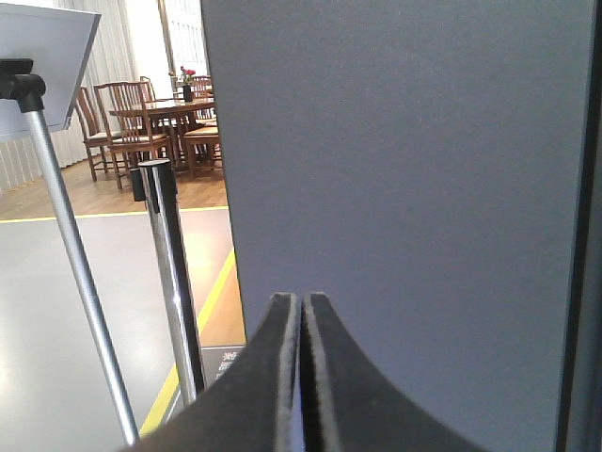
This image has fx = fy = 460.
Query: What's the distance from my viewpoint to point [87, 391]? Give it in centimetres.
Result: 160.0 centimetres
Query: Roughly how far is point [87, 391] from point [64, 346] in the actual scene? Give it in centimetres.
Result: 39.2 centimetres
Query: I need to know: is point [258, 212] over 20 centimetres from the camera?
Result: Yes
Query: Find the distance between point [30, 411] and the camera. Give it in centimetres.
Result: 152.8 centimetres
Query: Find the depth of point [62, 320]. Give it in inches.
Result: 83.5 inches
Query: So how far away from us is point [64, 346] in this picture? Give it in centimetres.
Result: 191.0 centimetres
